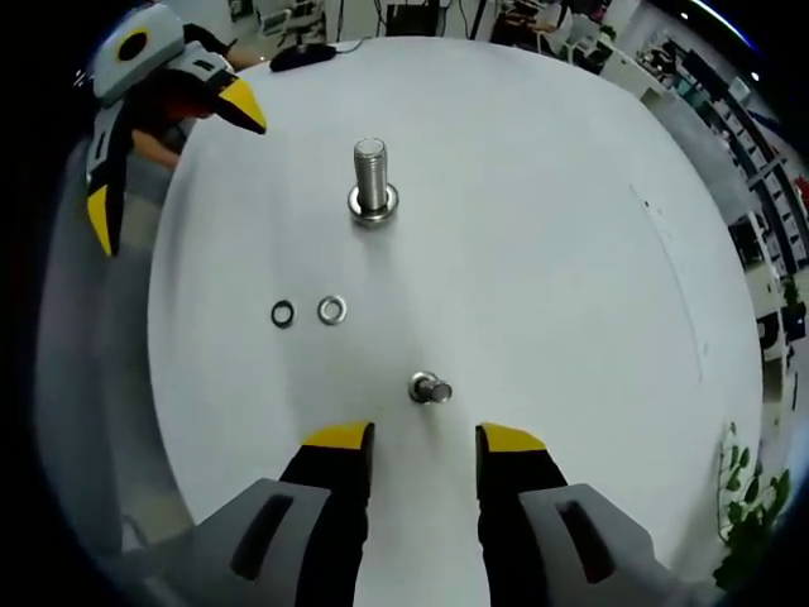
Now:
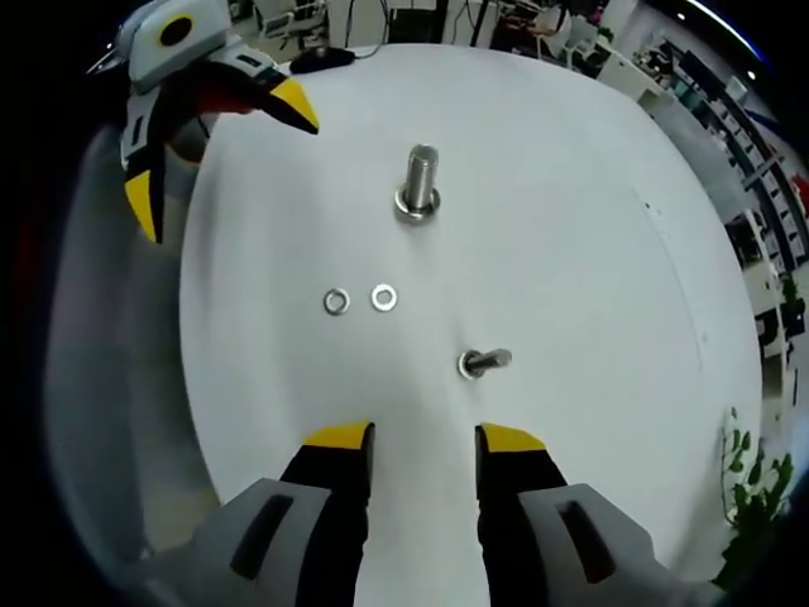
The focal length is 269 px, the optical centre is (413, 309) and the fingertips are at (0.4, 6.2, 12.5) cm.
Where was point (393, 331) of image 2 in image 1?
[345, 343]
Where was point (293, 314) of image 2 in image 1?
[244, 327]
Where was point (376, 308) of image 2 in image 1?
[325, 320]
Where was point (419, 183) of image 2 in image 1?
[370, 183]
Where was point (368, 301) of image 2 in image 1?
[316, 313]
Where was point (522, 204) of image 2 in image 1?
[501, 202]
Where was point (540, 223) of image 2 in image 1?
[522, 222]
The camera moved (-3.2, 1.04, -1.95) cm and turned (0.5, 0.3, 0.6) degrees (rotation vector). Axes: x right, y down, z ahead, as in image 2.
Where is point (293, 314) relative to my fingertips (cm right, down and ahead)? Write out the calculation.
In image 1: (244, 327)
Lens distortion: too large to triangulate
Depth by eye ≈ 18.0 cm
Right of the camera ≈ -8.6 cm
Down from the camera ≈ 0.3 cm
From the fingertips = (right, down, depth) - fingertips = (-8.6, 0.3, 18.0) - (0.4, 6.2, 12.5) = (-9.0, -5.9, 5.5) cm
If I closed now, would that point be between the fingertips? no
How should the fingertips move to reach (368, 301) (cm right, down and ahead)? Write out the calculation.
In image 1: (316, 313)
Lens distortion: small
With the camera's turn undone = (316, 313) rotated by (-0.5, -0.3, -0.6) degrees = (314, 316)
Shift in x = 314 - 368 = -54 px
Pixels from centre = 314 - 413 = -99 px
Depth = (focal length * move right - pixels from centre * move ahead) / shift = (269 * (-3.2) - (-99) * (-1.95)) / (-54) = (-860.8 - 193.05) / (-54) = -1053.85 / (-54) = 19.5 cm
Right of the camera = (x - centre x) * depth / focal length = (368 - 413) * 19.5 / 269 = -3.3 cm
Down from the camera = (y - centre y) * depth / focal length = (301 - 309) * 19.5 / 269 = -0.6 cm
From the fingertips = (right, down, depth) - fingertips = (-3.3, -0.6, 19.5) - (0.4, 6.2, 12.5) = (-3.7, -6.8, 7.0) cm
If I closed now, would that point be between the fingertips? no
